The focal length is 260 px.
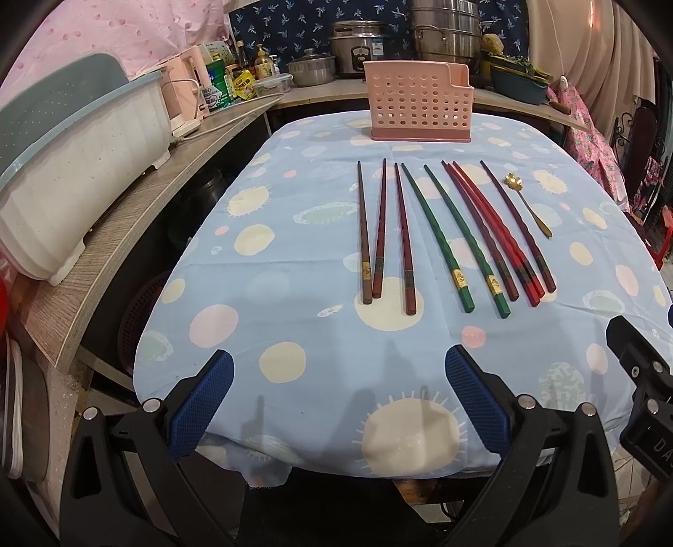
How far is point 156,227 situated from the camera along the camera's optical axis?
59.5cm

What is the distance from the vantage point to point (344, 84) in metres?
0.721

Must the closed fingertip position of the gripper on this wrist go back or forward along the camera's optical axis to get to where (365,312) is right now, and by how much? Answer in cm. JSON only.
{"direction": "forward", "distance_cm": 6.8}

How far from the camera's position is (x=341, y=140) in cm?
42.9

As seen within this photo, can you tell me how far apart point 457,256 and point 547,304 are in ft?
0.321

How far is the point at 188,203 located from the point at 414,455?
655mm

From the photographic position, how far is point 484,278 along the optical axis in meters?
0.199

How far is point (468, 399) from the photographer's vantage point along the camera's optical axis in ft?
0.275

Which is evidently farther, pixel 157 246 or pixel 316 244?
pixel 157 246

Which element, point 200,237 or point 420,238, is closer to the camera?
point 420,238

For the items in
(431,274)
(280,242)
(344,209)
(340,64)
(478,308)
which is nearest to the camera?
(478,308)

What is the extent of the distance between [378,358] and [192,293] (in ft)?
0.634

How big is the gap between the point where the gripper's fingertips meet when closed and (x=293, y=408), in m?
0.067

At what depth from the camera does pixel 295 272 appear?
0.235 metres

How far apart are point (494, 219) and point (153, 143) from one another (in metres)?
0.524

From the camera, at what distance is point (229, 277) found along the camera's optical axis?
9.56 inches

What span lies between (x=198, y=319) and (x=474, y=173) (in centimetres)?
37.9

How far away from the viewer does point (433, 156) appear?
34.1 centimetres

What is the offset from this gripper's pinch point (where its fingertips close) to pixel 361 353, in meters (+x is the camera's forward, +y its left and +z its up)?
(0.045, -0.017, -0.022)

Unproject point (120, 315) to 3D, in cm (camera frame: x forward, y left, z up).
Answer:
(47.4, 54.2, -10.6)

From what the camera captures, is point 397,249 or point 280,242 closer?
point 397,249

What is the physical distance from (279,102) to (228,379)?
2.591ft

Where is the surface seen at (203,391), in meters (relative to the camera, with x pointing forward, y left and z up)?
(0.079, 0.049, -0.044)

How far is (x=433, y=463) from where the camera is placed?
0.118m

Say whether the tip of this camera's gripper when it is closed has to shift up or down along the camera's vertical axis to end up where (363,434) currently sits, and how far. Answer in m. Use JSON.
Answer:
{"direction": "down", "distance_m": 0.066}

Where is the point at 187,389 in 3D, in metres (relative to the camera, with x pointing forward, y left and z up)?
(0.074, 0.053, -0.041)

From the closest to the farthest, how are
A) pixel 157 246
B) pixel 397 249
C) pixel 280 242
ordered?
pixel 397 249 < pixel 280 242 < pixel 157 246
